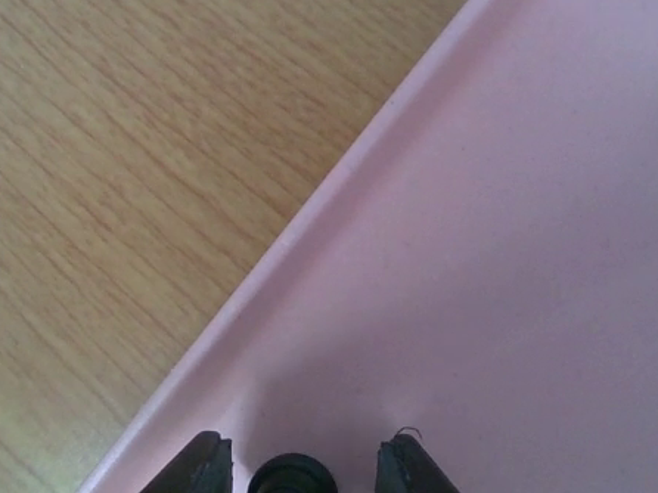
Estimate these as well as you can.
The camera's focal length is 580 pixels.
Could you work out the distance between the surface at (570, 241) and the surface at (239, 185)? Use centimeters. A rough figure will do.

Straight line: 6 centimetres.

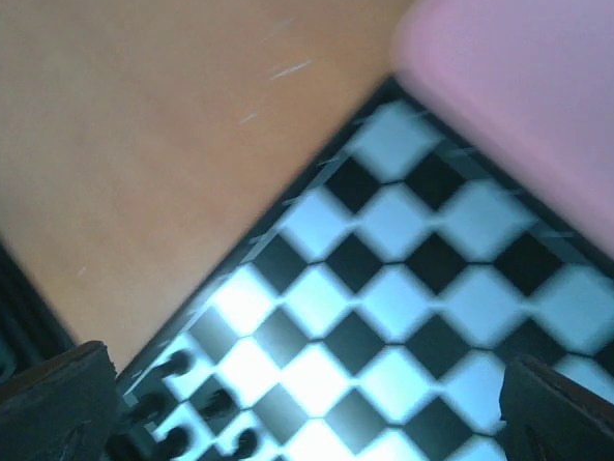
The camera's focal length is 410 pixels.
Could you work out the distance between the surface at (563, 427) and the surface at (89, 442)? Use centimeters. A rough figure will do.

Straight line: 9 centimetres.

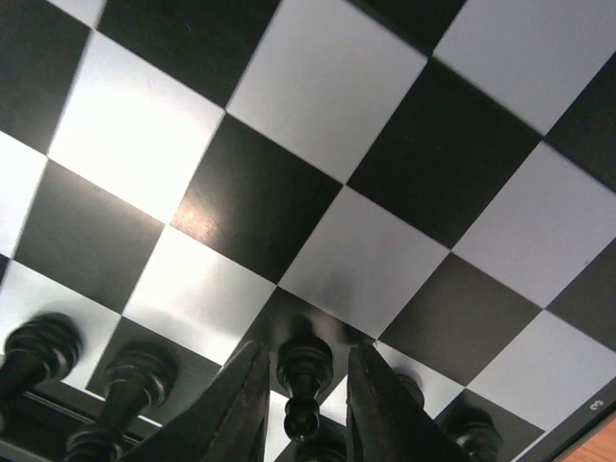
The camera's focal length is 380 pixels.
Could you work out the distance between the surface at (444, 241) and the surface at (54, 141)? Use centimeters. A rough figure will do.

Straight line: 10 centimetres.

